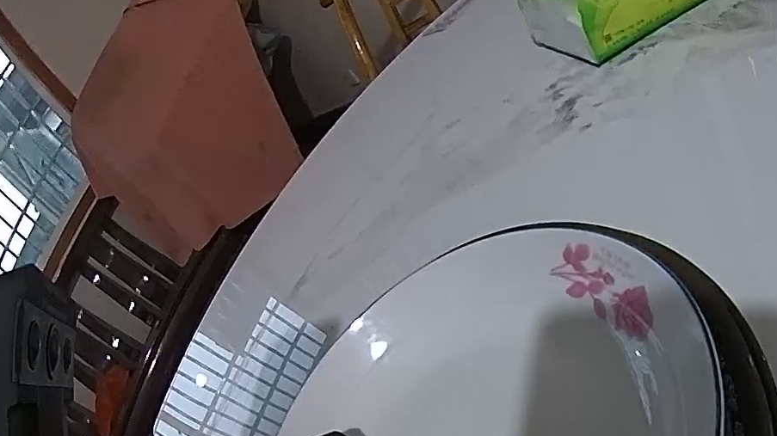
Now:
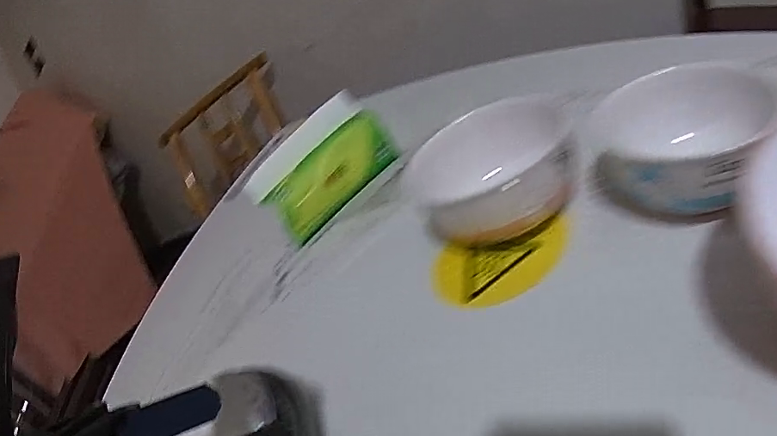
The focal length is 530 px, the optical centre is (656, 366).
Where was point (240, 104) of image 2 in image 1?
out of view
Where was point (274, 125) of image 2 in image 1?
out of view
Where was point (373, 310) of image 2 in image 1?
out of view
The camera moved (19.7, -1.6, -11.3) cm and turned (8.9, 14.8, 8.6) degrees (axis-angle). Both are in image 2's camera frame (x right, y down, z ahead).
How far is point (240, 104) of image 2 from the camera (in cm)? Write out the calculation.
Match in image 1: out of view, so can't triangulate
Estimated depth ~ 105.4 cm
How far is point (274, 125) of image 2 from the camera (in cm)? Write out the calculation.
Match in image 1: out of view, so can't triangulate
Estimated depth ~ 104.5 cm
